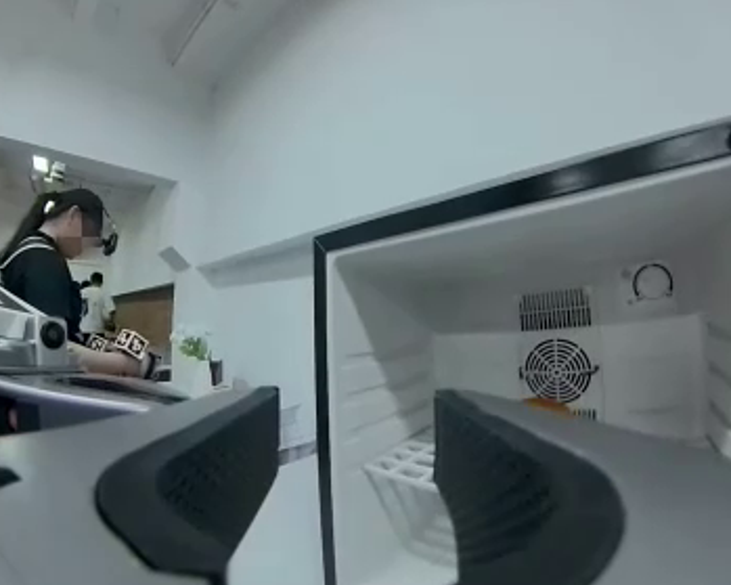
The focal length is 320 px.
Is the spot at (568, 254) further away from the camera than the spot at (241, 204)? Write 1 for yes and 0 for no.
0
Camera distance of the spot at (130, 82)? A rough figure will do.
176 cm
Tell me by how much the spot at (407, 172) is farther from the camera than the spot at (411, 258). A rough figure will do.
69 cm
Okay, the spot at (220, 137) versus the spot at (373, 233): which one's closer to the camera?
the spot at (373, 233)
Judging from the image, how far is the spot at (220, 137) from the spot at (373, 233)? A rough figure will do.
234 cm
